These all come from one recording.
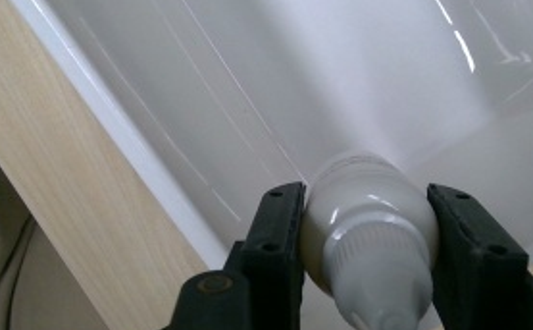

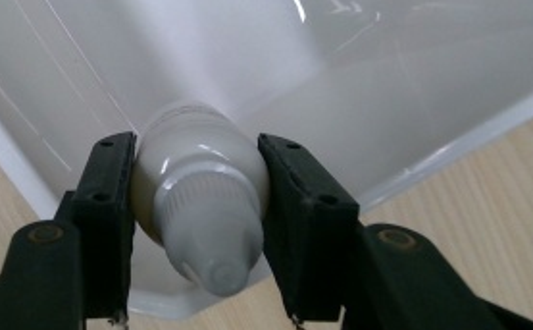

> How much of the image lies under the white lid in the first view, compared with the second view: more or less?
Less
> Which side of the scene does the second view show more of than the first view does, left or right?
Right
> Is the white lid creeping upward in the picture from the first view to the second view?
Yes
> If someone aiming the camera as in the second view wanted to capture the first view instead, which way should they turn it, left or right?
Left
